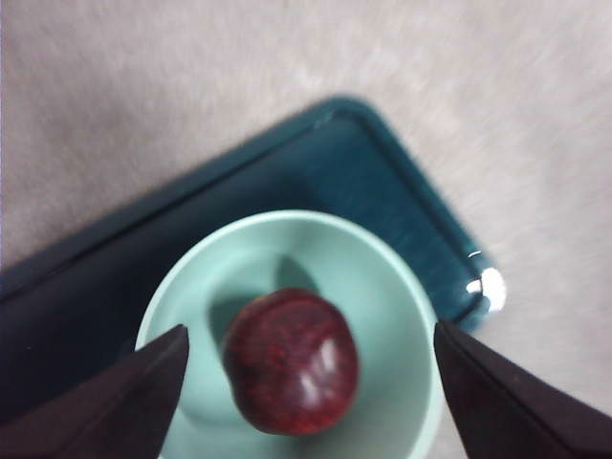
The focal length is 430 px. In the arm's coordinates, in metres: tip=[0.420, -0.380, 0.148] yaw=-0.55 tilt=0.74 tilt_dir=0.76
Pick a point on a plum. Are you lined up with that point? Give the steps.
Plum: at (312, 383)
Where the gripper would land if lowered vertically: (286, 350)
Error right in the image ~ 0.010 m
Error up in the image ~ -0.012 m
Image right, in the arm's axes = (cos(yaw), sin(yaw)) = (cos(-0.55), sin(-0.55)) = (0.853, -0.523)
Image up, in the arm's axes = (-sin(yaw), cos(yaw)) = (0.523, 0.853)
Move = error right * image right + error up * image up = 0.010 * (0.853, -0.523) + (-0.012) * (0.523, 0.853) = (0.002, -0.015) m
Target = tip + move = (0.420, -0.380) + (0.002, -0.015) = (0.422, -0.395) m
Length of the move = sqrt(0.002**2 + (-0.015)**2) = 0.015 m
Lined up (within 0.02 m)? 0.015 < 0.02, so yes
